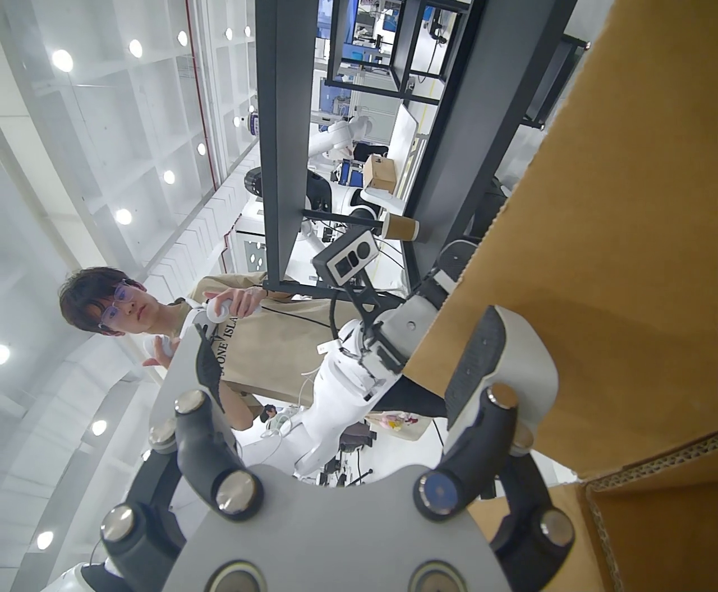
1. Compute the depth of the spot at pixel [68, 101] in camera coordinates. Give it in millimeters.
2498 mm
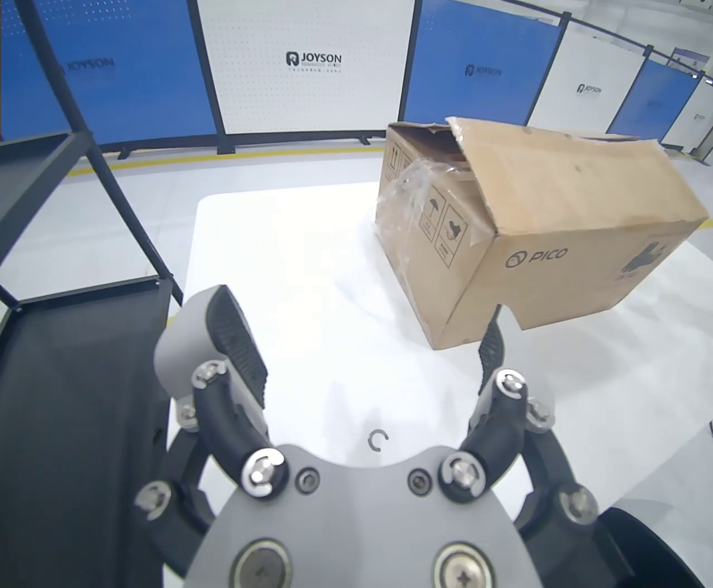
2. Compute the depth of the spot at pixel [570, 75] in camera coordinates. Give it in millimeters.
2273 mm
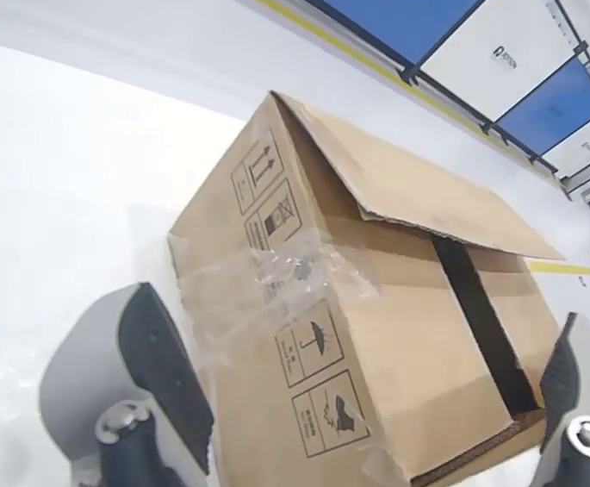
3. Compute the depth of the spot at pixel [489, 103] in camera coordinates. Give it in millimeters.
3476 mm
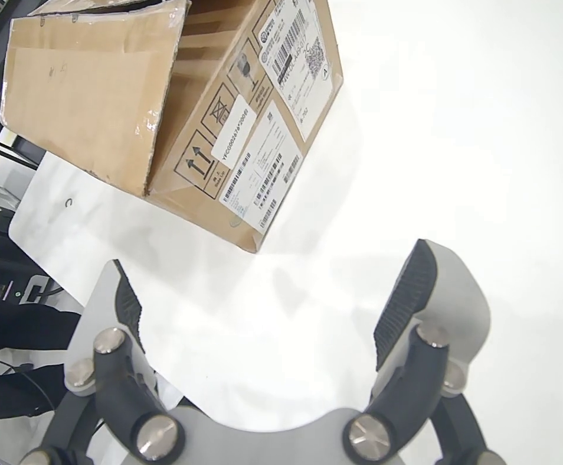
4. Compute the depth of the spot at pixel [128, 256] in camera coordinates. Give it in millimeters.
399 mm
